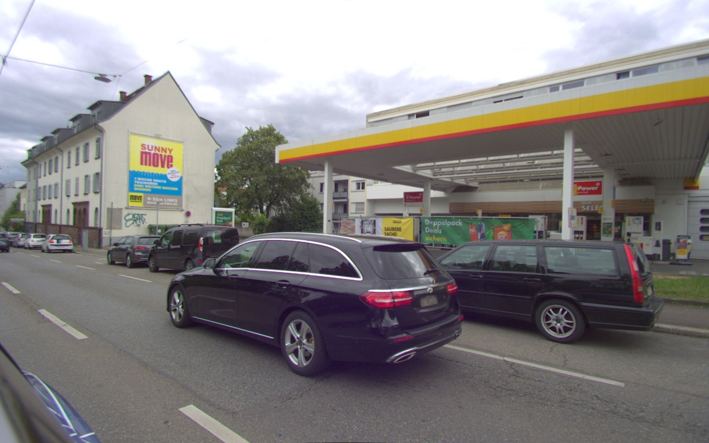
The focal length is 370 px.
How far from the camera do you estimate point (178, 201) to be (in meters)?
37.1

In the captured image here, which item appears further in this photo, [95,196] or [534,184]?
[95,196]

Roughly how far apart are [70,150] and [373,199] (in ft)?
111

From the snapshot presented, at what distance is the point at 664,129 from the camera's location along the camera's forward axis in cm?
1205

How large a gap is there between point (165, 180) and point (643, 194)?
126 feet

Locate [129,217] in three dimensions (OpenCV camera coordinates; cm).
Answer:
(-2014, -26, 3375)

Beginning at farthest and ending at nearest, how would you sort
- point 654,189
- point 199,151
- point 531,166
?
point 199,151, point 654,189, point 531,166

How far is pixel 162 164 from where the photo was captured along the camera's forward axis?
118ft

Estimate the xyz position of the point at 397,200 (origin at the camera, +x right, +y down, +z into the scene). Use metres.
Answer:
(5.00, -1.97, 38.34)

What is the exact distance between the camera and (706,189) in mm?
21904

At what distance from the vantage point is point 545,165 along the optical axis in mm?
19677

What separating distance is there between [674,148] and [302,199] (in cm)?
3522

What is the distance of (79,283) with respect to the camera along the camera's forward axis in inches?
392

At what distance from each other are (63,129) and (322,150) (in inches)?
1756

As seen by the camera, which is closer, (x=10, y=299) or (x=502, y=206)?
(x=10, y=299)

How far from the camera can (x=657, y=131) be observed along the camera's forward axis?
12.3 m

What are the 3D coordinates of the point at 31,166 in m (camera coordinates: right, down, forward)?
(-48.75, -8.02, 56.66)

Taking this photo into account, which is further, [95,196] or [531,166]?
[95,196]

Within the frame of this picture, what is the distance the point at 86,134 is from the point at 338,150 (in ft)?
104

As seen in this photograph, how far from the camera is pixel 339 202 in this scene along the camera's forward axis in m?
49.6

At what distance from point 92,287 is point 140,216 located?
28472mm

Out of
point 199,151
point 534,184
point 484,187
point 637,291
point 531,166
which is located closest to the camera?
point 637,291

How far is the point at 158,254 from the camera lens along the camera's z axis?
13831 mm
